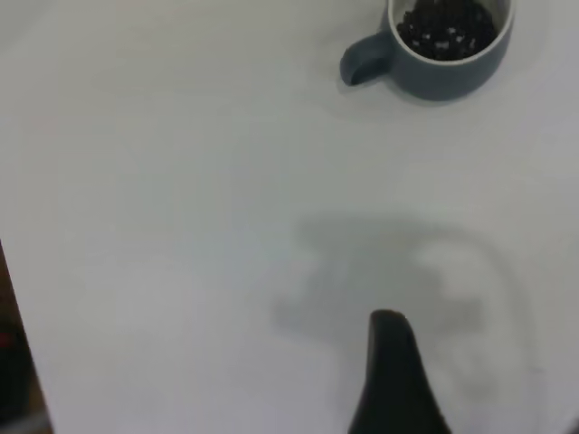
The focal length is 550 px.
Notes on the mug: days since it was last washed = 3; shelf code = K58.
- Estimate the camera's range to the grey cup located at <443, 45>. Report lengths in meters. Digits only.
= 0.400
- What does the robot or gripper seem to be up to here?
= Possibly approaching a mug; it's not certain
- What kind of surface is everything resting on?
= A plain white tabletop
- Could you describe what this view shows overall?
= A blue-grey mug with a pale inside sits at the top right of a plain white surface, holding small dark pieces. A dark gripper finger pokes in from the bottom, and a soft shadow falls across the surface. A dark brownish area shows past the left edge.
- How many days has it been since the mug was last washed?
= 3 days
